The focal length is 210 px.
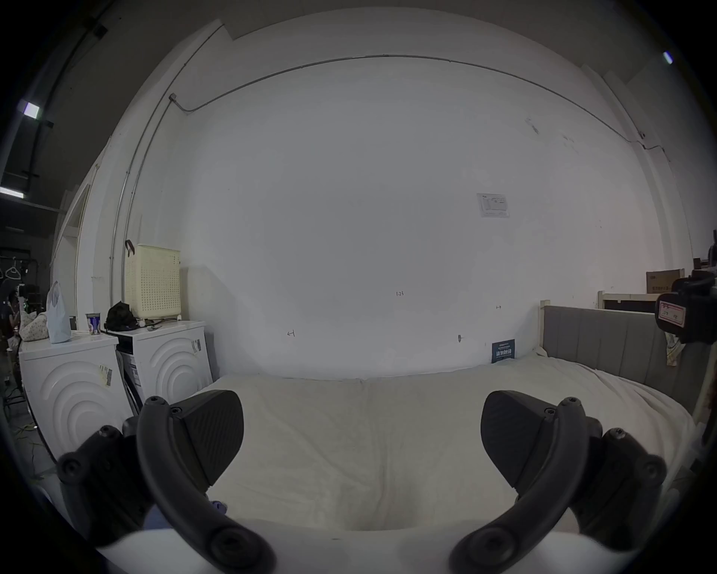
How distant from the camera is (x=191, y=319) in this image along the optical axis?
50.04 inches

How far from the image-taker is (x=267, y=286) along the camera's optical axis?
122.4 centimetres

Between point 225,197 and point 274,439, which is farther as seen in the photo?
point 225,197

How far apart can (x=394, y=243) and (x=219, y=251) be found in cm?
117.4

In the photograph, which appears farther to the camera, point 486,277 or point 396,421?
point 486,277

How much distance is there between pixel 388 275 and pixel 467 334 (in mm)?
583

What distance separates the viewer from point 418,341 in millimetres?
1143

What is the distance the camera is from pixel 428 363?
1133mm

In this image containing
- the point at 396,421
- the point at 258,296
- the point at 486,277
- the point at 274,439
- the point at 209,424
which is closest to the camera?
the point at 209,424

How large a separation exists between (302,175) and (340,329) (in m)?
0.990

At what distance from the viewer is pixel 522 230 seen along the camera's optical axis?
3.612 feet

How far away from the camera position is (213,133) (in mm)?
1294

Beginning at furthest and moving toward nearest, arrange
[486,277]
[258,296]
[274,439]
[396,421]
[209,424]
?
1. [258,296]
2. [486,277]
3. [396,421]
4. [274,439]
5. [209,424]

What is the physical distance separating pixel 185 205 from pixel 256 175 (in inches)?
29.31

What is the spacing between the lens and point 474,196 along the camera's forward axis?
3.715 ft

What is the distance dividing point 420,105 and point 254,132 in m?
1.296

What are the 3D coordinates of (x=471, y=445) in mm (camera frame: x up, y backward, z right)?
(-464, -456, 332)

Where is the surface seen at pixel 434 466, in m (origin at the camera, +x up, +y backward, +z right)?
(-0.472, -0.406, 0.199)

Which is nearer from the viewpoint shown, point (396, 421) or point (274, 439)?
point (274, 439)

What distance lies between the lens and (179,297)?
113.8cm

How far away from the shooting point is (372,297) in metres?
1.171

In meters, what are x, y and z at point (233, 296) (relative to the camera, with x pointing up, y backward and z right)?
(-0.057, -1.245, -0.827)

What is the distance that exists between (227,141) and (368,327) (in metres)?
1.853
